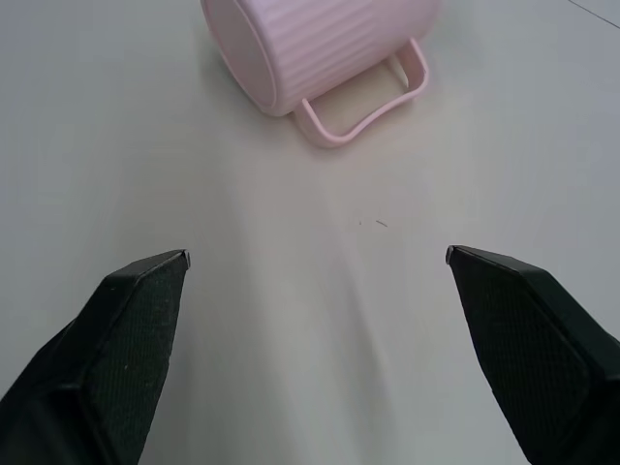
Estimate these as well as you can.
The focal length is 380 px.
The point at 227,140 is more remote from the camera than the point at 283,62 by 5.2 centimeters.
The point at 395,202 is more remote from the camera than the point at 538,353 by 14.2 centimeters.
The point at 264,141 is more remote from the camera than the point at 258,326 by 3.9 centimeters.
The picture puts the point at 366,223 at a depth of 20.1 centimeters.
